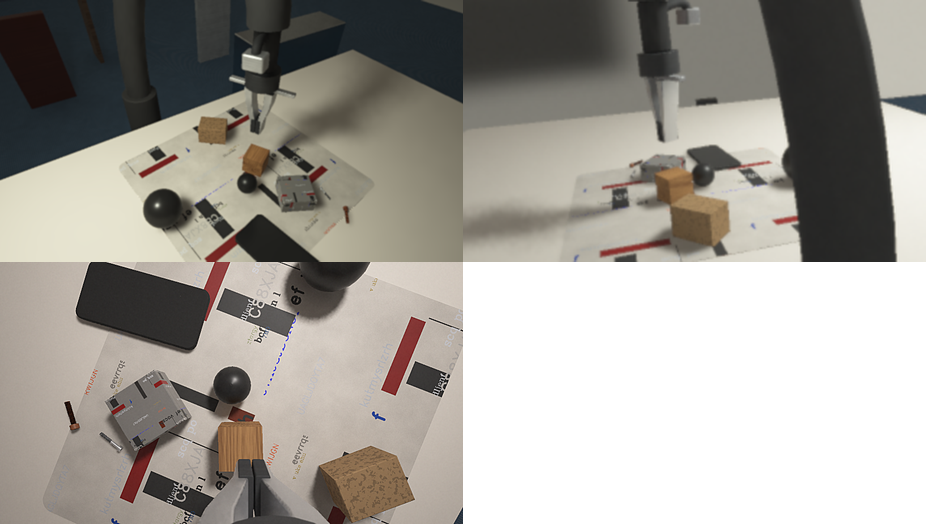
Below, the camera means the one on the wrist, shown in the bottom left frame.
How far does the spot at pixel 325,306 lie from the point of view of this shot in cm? Approximately 25.6 cm
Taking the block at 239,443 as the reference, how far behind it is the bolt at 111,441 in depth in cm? Approximately 4.4 cm
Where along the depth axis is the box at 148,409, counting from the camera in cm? Approximately 23.1 cm
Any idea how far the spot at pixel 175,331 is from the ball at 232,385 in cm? Approximately 9.5 cm
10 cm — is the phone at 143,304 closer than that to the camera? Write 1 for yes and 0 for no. 0
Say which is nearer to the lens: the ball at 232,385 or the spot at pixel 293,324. The ball at 232,385
